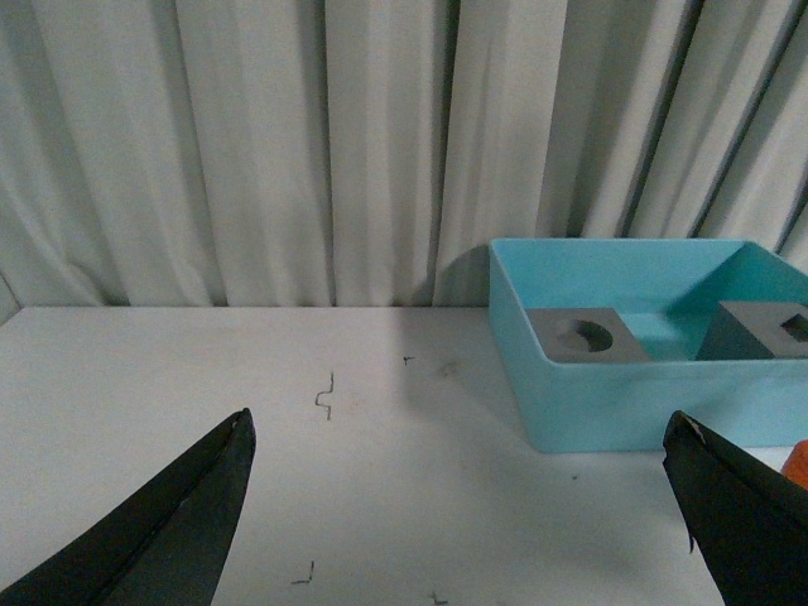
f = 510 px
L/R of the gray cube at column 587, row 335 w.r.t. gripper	Right
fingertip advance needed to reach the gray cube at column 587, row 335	30.9 cm
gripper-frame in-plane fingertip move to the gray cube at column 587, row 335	Right 16.0 cm, then down 18.0 cm
